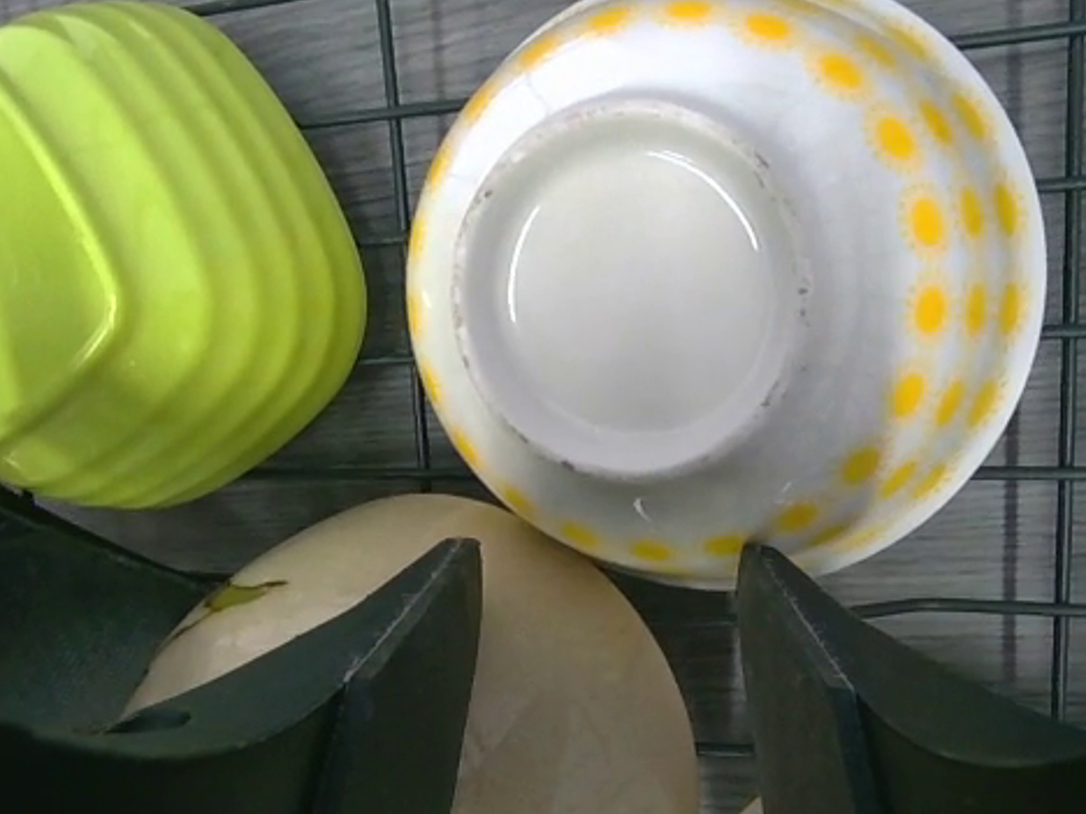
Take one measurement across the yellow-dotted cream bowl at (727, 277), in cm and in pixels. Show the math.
Physical size ~ 9.5 cm
Opposite edges: (450, 132), (1011, 412)
Size in the image = sqrt((1011 - 450)**2 + (412 - 132)**2) = 627 px
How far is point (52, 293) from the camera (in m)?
0.161
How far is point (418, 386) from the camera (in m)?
0.221
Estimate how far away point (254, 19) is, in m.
0.222
